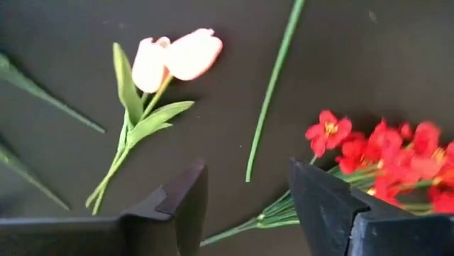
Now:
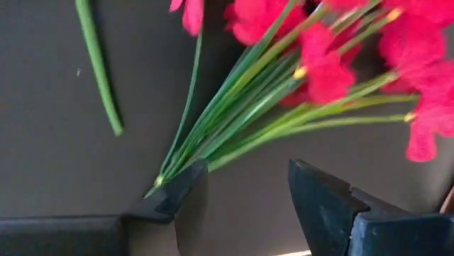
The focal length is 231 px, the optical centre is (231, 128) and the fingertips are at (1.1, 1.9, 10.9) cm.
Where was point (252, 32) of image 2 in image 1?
[350, 163]
